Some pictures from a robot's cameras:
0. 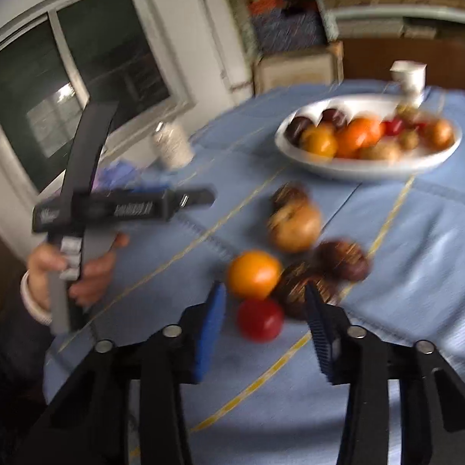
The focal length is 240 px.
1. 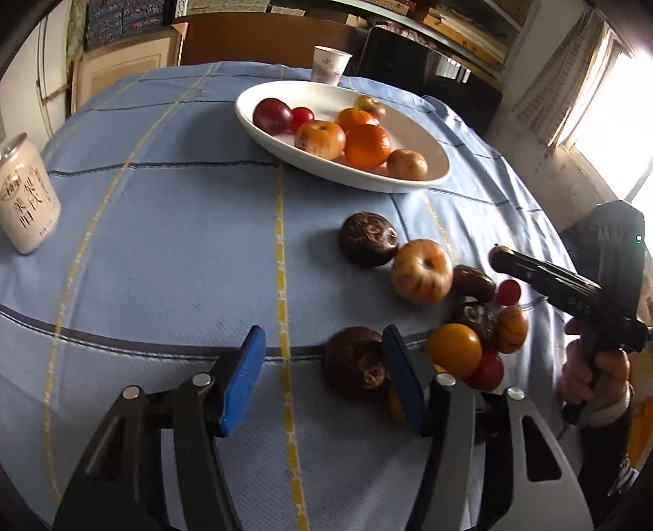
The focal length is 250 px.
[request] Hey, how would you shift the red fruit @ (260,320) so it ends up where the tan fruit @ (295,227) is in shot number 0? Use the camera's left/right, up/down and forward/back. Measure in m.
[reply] 0.026 right, then 0.057 up, then 0.045 forward
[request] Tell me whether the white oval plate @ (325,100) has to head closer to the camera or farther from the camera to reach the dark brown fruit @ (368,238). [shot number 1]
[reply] closer
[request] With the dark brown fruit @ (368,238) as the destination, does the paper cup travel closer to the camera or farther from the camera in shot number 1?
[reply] closer
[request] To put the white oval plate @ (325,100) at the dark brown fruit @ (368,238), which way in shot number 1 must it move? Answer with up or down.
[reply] down
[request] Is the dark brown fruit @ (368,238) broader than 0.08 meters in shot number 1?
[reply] no
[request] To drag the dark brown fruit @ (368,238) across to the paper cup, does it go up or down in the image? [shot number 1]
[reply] up
